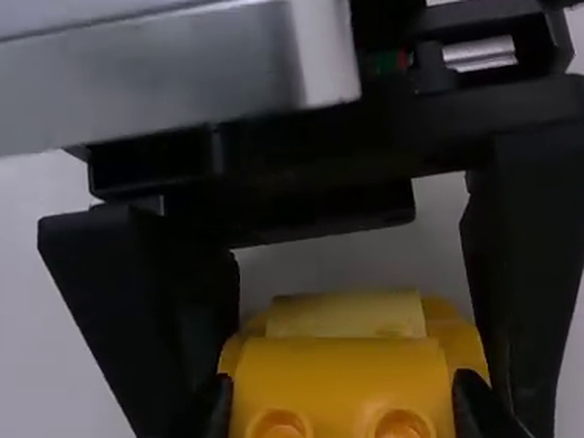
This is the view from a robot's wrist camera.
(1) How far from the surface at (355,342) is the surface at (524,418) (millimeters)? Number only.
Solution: 39
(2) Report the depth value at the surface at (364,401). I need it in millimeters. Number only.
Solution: 89
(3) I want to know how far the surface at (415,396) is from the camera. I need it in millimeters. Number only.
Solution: 89
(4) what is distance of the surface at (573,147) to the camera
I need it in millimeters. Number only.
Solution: 95
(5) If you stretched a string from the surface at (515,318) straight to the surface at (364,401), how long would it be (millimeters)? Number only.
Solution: 35
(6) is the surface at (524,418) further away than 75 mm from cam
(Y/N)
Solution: Y.
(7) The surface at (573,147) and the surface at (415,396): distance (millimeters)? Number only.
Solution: 47
